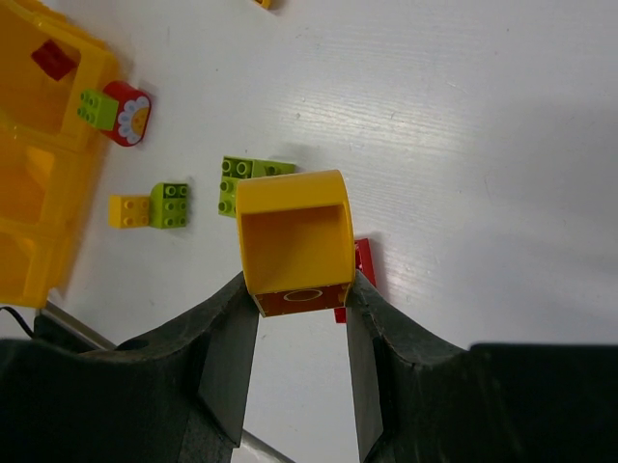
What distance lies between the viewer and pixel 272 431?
374 mm

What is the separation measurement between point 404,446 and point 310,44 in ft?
1.048

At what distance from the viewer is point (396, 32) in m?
0.281

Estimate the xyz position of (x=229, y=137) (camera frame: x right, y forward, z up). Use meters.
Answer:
(-0.084, 0.367, 0.090)

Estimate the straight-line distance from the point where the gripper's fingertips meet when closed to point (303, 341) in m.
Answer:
0.215

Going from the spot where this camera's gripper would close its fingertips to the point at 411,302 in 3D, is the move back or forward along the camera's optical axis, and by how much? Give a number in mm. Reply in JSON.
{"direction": "forward", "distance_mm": 145}

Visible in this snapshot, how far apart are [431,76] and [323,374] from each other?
261mm

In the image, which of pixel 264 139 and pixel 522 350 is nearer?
pixel 522 350

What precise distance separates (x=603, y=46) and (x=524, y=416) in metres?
0.276

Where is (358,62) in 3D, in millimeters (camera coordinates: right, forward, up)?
(33, 297, 132)

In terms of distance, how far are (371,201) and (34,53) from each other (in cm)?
44.6

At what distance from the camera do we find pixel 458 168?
26.8cm

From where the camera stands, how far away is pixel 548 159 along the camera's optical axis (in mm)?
241

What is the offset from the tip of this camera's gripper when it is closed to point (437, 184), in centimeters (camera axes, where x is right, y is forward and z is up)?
(9.4, 12.7, 5.1)

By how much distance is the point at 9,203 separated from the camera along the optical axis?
0.474m

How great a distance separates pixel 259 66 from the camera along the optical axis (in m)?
0.343

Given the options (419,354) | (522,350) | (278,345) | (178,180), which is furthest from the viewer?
(178,180)

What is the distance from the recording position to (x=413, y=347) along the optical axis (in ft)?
0.242

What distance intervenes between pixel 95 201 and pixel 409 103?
1.350ft

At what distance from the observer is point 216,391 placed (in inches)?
3.29

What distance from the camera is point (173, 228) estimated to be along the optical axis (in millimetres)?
395

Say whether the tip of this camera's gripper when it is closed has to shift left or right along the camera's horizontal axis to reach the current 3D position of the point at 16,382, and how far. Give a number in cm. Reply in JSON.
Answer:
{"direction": "left", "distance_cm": 2.1}

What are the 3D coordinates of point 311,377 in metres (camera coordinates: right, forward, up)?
(-0.005, 0.346, -0.135)

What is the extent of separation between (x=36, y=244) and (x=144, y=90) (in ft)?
0.806

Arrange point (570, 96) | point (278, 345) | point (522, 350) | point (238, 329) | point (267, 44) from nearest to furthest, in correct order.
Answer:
1. point (522, 350)
2. point (238, 329)
3. point (570, 96)
4. point (267, 44)
5. point (278, 345)

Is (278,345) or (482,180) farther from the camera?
(278,345)
